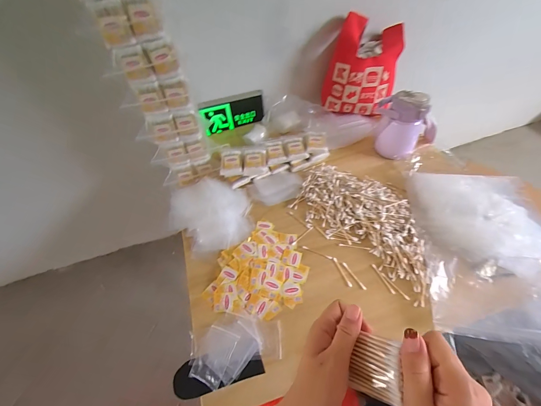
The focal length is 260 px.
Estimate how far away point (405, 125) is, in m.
0.668
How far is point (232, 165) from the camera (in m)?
0.696
